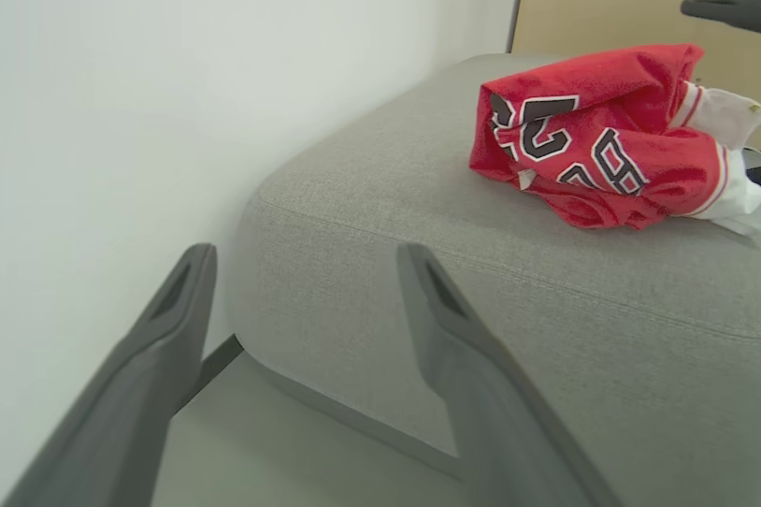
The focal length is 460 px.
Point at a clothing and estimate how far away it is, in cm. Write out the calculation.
Position in the image: (604, 134)
Edges: (624, 225), (632, 48)
Span in the image = √((632 - 624)² + (225 - 48)²) = 177 px
Physical span ≈ 13.8 cm
Depth = focal length · physical span / span in the image = 460 · 13.8 / 177 = 35.9 cm
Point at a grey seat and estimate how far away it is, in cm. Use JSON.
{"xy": [650, 319], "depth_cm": 34.0}
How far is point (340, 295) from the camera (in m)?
0.458
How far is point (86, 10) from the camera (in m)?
0.401
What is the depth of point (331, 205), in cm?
47.7
